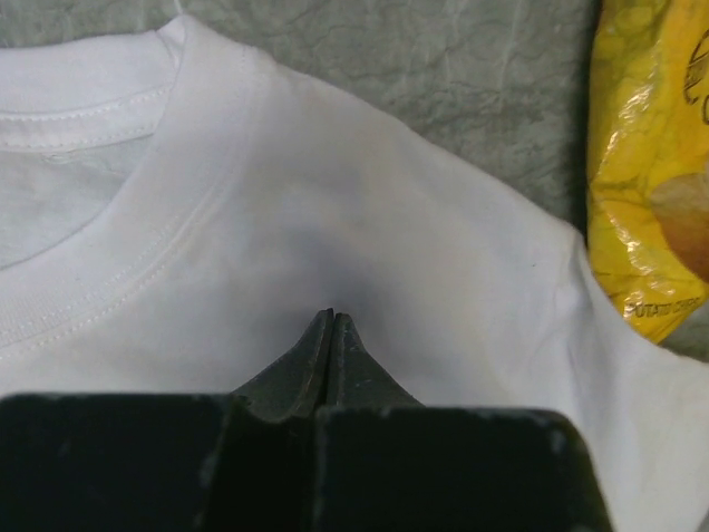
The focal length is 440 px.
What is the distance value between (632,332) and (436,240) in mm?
84

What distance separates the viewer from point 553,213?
0.606 ft

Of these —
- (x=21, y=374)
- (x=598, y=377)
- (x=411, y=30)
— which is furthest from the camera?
(x=598, y=377)

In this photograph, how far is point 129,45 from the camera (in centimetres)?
12.1

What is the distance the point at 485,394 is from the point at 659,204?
97 mm

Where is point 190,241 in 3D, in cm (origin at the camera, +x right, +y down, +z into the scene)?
(-4.9, -0.7, 13.1)

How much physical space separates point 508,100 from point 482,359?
0.101 m

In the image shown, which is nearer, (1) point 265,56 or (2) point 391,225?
(1) point 265,56

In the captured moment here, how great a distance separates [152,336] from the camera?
13.1 cm

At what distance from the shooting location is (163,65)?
124 mm

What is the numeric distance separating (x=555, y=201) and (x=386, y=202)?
0.266 feet

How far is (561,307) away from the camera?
6.86 inches

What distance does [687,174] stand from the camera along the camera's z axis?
17.1 centimetres

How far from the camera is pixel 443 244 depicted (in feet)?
0.525

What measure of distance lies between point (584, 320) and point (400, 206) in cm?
9.0

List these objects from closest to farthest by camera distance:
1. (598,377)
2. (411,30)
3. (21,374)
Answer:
(21,374) < (411,30) < (598,377)

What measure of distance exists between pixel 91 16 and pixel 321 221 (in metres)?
0.085

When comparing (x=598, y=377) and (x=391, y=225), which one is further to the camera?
(x=598, y=377)

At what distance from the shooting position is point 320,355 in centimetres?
10.2

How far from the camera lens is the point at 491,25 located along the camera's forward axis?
0.533ft

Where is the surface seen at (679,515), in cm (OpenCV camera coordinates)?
(14.5, 11.2, 19.3)

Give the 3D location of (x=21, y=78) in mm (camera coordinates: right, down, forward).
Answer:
(-88, -49, 114)
